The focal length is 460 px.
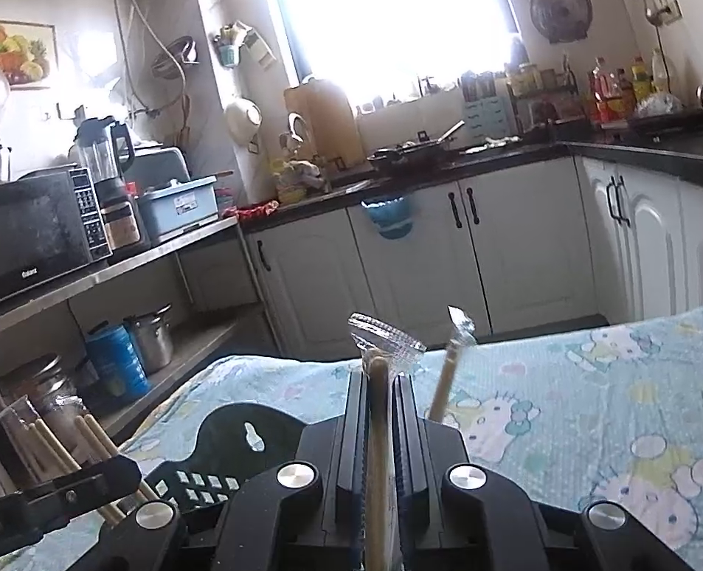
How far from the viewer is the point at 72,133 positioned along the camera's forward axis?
1383 mm

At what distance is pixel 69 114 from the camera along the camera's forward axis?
1.369 metres

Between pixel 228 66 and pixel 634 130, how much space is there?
178.4 cm

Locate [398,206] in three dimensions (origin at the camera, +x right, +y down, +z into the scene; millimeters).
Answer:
(154, -260, 1467)

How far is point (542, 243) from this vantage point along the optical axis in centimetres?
144.7

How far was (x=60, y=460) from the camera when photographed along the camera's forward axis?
7.86 inches

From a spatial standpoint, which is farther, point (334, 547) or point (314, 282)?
point (314, 282)

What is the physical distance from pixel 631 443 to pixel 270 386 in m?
0.449

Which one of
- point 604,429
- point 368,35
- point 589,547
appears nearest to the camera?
point 589,547

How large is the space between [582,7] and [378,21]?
0.988 metres

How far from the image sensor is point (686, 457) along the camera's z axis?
25.1cm

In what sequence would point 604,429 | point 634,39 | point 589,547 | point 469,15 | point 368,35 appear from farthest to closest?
point 368,35
point 469,15
point 634,39
point 604,429
point 589,547

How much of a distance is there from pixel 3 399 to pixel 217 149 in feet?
4.818

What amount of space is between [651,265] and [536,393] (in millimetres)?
642

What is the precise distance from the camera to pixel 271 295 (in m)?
1.791

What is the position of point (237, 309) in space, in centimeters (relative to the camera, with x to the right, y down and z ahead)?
(-45.5, 9.6, 176.3)

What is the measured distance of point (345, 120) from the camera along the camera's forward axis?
2012mm

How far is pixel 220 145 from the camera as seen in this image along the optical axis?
1.923m

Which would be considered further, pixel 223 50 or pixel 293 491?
pixel 223 50

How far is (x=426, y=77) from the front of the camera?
1942 mm

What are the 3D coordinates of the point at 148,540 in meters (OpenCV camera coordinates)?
(-0.034, 0.042, 0.061)

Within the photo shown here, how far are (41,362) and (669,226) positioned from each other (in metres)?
1.374

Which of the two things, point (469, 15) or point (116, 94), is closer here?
point (116, 94)
